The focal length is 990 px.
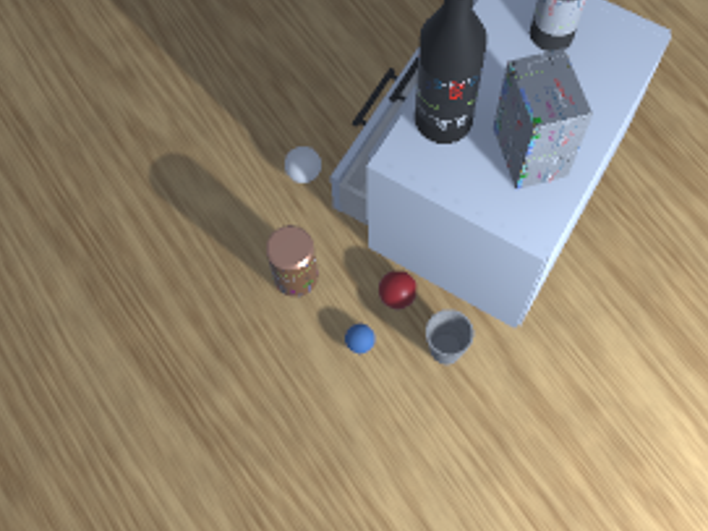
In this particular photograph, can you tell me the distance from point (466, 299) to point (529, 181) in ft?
0.960

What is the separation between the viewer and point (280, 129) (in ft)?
5.156

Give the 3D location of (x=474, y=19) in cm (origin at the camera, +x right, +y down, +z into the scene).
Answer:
(13.1, -26.6, 104.6)

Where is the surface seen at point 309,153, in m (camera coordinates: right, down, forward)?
(-0.067, -0.172, 1.496)

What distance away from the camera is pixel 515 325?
4.705 ft

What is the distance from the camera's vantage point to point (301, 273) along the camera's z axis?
138.4 centimetres

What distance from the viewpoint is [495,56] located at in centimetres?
129.4

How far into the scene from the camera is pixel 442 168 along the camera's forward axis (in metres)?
1.237

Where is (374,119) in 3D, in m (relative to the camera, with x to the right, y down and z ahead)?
(0.031, -0.215, 1.430)

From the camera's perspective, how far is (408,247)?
140.2cm

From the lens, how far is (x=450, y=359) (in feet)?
4.541

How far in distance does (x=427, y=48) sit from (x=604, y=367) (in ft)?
1.930

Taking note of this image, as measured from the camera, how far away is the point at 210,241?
150.6cm

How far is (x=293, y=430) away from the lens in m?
1.404
